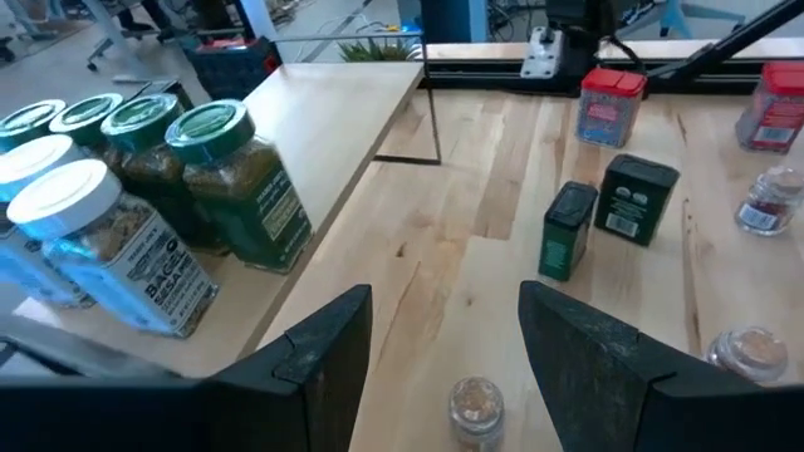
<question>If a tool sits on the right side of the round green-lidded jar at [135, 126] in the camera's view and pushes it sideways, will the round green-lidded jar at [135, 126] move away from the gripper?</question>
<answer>Yes.</answer>
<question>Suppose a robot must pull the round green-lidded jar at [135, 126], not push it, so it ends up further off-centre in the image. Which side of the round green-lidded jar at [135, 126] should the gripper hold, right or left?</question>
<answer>Left.</answer>
